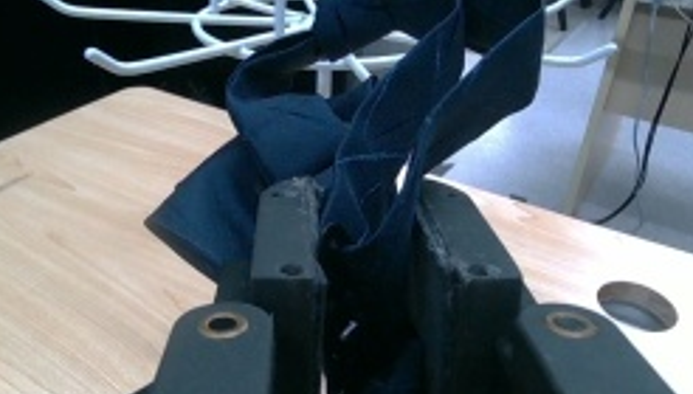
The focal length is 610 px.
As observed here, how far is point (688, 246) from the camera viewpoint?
156.9cm

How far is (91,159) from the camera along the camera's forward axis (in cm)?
54.0

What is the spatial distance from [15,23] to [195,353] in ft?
4.405

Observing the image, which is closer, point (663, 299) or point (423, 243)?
point (423, 243)

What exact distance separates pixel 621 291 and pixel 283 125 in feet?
1.220

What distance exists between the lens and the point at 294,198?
10.0 centimetres

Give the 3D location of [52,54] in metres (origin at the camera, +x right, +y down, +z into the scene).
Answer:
(-0.635, -0.307, 1.282)

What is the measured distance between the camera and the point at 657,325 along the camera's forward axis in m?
0.400

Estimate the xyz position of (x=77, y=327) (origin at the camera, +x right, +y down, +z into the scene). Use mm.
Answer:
(-166, 81, 368)

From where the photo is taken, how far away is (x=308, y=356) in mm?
79

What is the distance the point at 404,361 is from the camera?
91mm

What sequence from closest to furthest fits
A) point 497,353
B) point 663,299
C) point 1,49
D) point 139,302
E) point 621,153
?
1. point 497,353
2. point 139,302
3. point 663,299
4. point 1,49
5. point 621,153

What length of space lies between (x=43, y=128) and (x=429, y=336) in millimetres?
598

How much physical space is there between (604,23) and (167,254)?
10.657 feet

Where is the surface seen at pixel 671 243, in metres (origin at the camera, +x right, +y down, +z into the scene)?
(0.813, 0.117, 1.578)

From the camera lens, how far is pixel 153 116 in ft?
2.030

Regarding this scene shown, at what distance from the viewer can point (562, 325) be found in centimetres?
7.2

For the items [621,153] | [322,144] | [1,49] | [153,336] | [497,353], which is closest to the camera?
[497,353]

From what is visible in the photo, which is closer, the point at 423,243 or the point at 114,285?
the point at 423,243

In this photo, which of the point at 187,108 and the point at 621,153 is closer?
the point at 187,108

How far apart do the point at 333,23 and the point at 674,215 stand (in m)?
1.794

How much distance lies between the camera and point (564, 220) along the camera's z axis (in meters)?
0.495

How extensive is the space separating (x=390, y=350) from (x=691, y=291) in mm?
411
